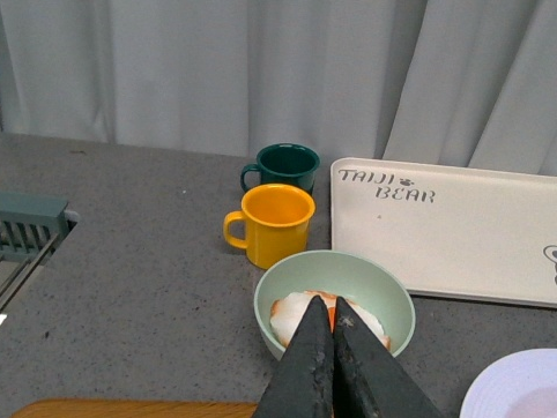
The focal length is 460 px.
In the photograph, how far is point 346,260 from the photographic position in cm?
43.1

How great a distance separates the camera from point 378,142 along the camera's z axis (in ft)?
2.226

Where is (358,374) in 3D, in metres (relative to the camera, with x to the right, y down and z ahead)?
(0.013, 0.027, 0.073)

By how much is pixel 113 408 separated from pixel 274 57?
46.6 centimetres

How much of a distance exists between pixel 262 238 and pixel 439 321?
19.2 cm

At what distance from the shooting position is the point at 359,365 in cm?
7.5

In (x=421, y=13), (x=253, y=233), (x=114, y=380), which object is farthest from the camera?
(x=421, y=13)

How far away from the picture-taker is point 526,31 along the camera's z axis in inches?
22.09

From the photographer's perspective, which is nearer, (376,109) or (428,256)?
(428,256)

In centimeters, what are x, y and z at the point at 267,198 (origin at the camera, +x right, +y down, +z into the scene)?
(-1.2, -1.1, 49.9)

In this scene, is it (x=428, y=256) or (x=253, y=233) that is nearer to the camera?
(x=253, y=233)

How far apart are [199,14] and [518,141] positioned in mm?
462

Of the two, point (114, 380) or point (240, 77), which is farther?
point (240, 77)

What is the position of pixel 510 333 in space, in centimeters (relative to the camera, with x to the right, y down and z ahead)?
(22.4, 12.0, 43.9)

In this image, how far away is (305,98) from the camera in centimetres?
64.4

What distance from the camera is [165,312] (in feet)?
1.419

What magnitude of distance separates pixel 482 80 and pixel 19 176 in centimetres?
64.0

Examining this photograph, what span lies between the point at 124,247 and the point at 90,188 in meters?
0.148

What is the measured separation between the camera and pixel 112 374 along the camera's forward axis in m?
0.370

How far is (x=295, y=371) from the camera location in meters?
0.073

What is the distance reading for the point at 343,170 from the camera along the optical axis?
0.674 meters

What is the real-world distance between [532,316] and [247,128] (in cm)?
43.5

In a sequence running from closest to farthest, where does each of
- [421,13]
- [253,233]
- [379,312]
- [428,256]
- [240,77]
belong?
[379,312] < [253,233] < [428,256] < [421,13] < [240,77]
